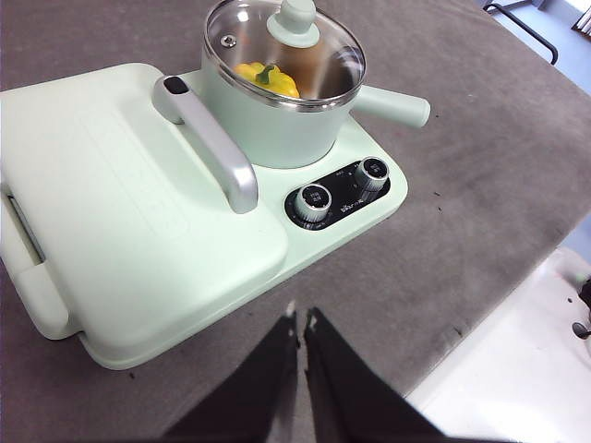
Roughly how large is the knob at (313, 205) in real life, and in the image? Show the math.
Real size ≈ 3.7 cm
Edge pixels: (313, 184), (313, 221)
Size in the image = 221 − 184 = 37 px
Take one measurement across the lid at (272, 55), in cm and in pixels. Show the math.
Real size ≈ 15.2 cm
Edge pixels: (207, 55), (363, 55)
Size in the image = 363 − 207 = 156 px
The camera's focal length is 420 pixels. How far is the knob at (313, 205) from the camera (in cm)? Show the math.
Distance from the camera = focal length × real size / size in the image = 420 × 3.7 / 37 = 42.0 cm
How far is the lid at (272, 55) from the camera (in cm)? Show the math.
Distance from the camera = focal length × real size / size in the image = 420 × 15.2 / 156 = 40.9 cm
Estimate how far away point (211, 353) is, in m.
0.37
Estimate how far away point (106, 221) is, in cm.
31.3
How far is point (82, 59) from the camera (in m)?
0.52
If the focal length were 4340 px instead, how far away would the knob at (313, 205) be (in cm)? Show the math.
Distance from the camera = focal length × real size / size in the image = 4340 × 3.7 / 37 = 434.0 cm
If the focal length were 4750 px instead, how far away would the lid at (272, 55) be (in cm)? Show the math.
Distance from the camera = focal length × real size / size in the image = 4750 × 15.2 / 156 = 462.8 cm
